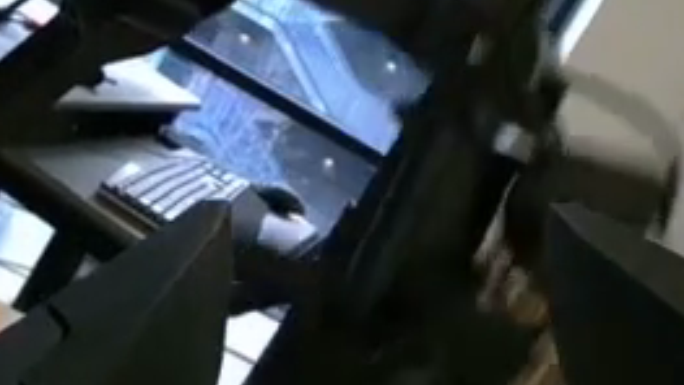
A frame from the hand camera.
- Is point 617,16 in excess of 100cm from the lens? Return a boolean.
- true
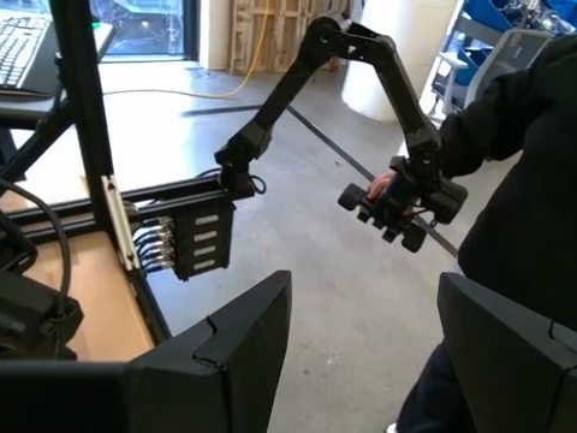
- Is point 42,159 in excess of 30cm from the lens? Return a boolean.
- true
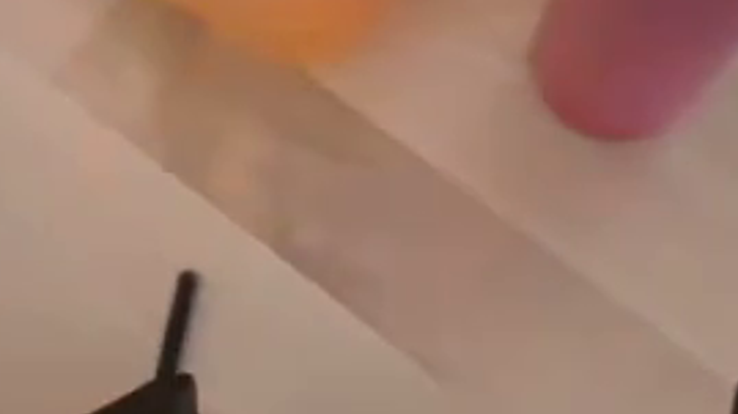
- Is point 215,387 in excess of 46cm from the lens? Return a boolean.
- false
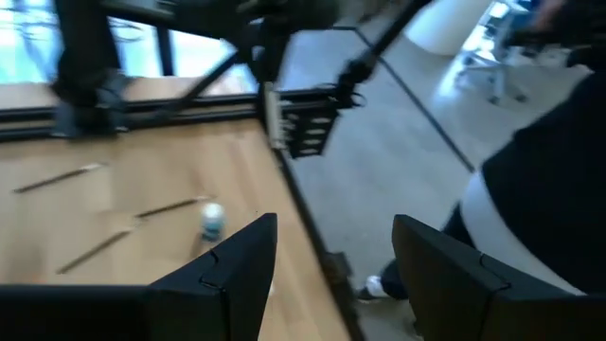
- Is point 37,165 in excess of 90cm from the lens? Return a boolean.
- false
